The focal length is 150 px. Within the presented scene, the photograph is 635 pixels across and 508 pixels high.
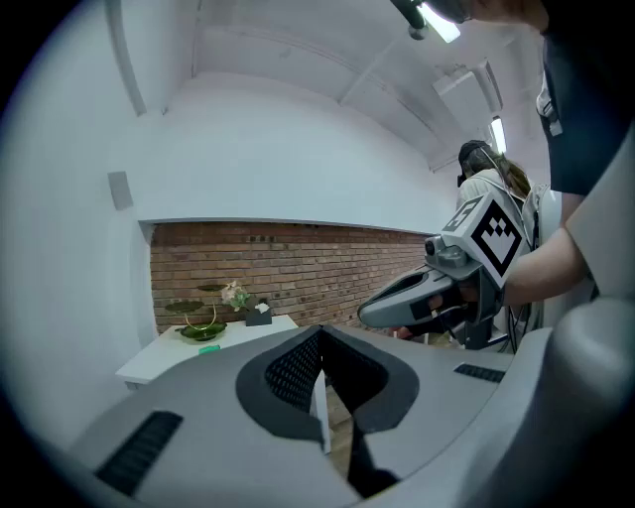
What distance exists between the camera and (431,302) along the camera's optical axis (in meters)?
0.117

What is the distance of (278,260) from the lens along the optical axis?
1074 millimetres

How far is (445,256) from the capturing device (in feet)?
0.424

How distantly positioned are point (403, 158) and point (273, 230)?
2.258m

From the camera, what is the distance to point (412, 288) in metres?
0.138

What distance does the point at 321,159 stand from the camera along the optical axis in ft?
3.868

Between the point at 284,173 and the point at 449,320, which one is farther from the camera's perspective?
the point at 284,173

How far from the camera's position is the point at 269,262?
3.423 feet

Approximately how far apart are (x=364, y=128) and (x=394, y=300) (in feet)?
7.451

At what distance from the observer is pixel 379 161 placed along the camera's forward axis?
1.578m

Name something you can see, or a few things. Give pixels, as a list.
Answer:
- table (160, 352)

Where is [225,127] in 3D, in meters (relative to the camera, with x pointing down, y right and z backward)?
(-0.964, -0.707, -0.828)

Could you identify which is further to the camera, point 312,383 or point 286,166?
point 286,166

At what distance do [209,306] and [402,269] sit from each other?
1.966 m

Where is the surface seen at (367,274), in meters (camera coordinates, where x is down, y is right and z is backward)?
(0.206, 0.487, -1.437)

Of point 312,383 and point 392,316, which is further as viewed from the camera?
point 392,316

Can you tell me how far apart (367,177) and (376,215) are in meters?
0.429

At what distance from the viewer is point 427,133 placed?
1941 mm
